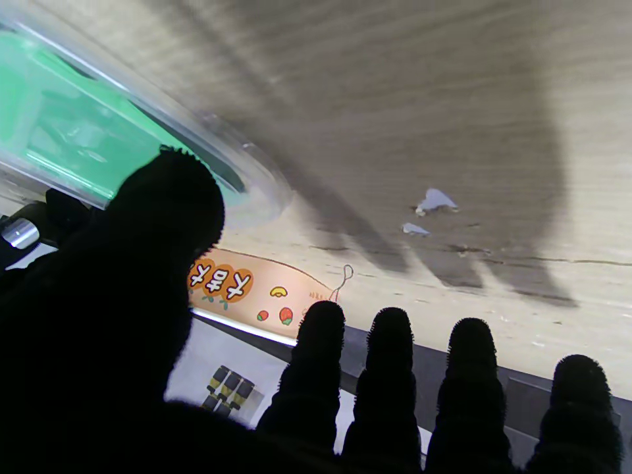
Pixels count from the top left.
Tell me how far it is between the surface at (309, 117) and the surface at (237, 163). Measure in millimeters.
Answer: 40 millimeters
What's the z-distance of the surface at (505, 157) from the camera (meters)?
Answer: 0.078 meters
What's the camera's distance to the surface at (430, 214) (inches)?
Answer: 4.5 inches
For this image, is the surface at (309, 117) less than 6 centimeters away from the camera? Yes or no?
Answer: no
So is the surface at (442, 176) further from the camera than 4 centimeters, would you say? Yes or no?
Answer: yes
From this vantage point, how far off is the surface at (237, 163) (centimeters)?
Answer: 12.4 centimeters
